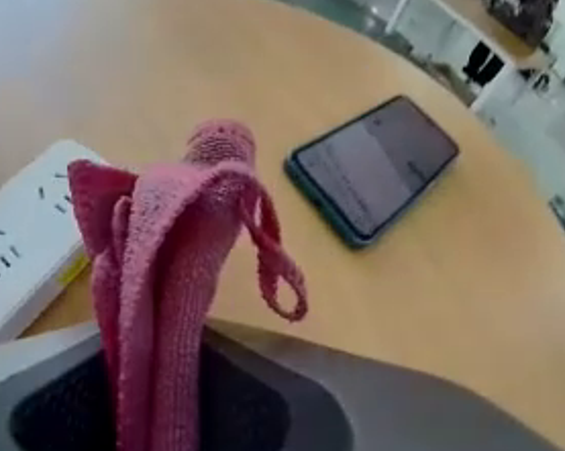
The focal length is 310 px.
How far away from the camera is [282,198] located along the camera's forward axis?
20.7 cm

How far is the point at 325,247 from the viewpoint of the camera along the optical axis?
20.3cm

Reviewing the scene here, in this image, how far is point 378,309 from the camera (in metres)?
0.20

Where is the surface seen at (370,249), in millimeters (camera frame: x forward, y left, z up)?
(214, -57, -16)

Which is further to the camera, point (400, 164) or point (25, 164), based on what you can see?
point (400, 164)

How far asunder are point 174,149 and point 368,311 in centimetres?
15.7

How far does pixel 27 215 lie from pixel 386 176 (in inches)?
9.23

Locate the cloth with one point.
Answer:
(170, 241)

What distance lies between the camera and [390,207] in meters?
0.22

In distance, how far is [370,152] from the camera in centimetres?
24.2

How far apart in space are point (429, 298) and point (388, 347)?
4.7 centimetres

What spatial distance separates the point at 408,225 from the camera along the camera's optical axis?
235 mm

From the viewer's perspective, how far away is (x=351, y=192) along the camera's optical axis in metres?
0.21

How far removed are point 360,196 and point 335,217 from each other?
0.082 ft

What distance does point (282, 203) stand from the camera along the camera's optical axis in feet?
0.67

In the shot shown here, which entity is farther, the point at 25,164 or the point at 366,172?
the point at 366,172

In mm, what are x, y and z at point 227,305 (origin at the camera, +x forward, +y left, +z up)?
(166, 27, -43)
